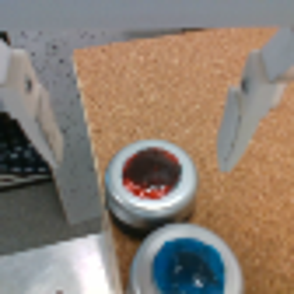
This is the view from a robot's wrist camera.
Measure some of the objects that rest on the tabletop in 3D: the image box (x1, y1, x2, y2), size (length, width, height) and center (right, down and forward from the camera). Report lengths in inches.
1. silver blue round container: [105, 140, 196, 228], [2.6, 2.4, 1.5], [0.1, 1.3, 10.7] in
2. silver red round container: [105, 140, 196, 228], [2.5, 2.5, 1.7], [0.1, 1.2, 10.7] in

